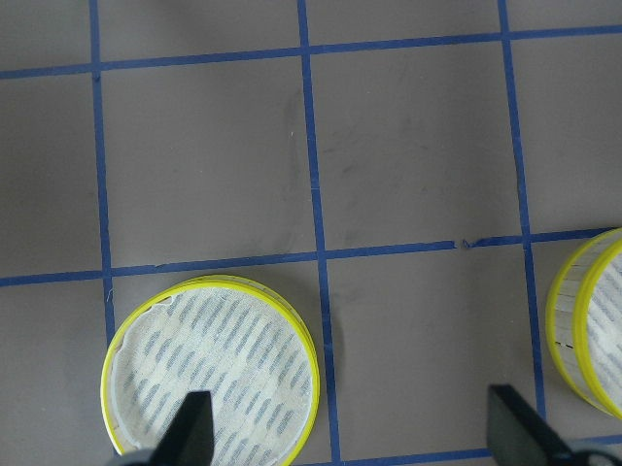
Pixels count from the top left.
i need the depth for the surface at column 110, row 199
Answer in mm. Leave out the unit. 515
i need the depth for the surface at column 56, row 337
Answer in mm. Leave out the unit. 509
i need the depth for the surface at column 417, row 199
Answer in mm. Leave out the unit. 520
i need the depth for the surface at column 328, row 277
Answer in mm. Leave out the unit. 516
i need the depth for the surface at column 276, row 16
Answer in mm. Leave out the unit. 524
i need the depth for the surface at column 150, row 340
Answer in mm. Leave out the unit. 477
